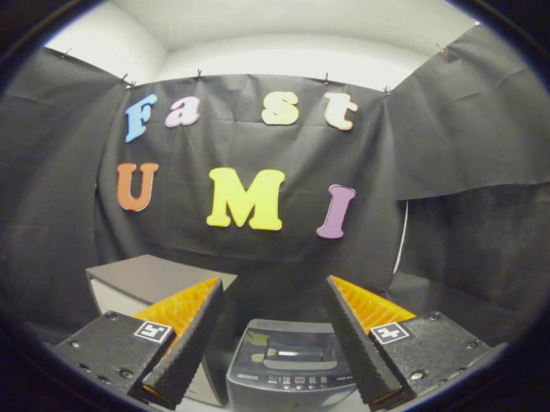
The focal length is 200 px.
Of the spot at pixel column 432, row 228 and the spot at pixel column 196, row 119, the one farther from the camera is the spot at pixel column 196, row 119.
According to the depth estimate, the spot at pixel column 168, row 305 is 95 mm from the camera.
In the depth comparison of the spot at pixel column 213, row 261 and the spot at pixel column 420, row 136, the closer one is the spot at pixel column 420, row 136.
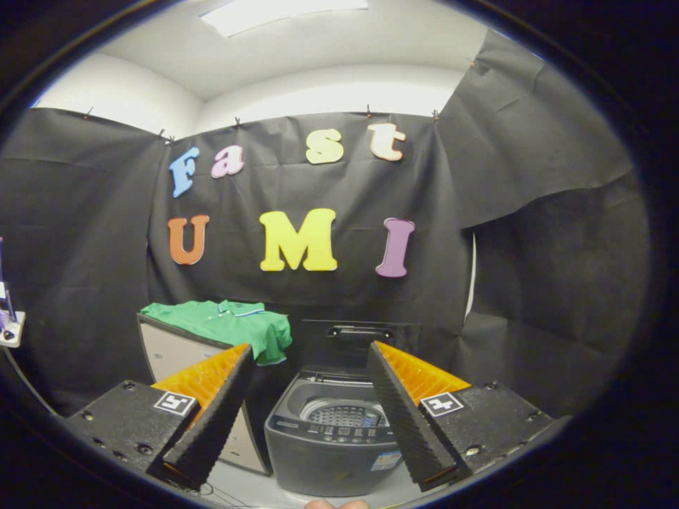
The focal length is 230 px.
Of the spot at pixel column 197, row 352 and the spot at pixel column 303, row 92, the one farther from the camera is the spot at pixel column 303, row 92.
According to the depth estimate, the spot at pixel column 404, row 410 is 73 mm from the camera.
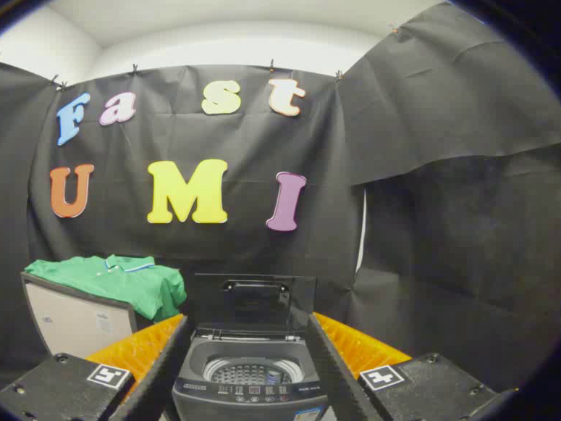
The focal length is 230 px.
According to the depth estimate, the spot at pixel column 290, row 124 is 1051 mm from the camera.
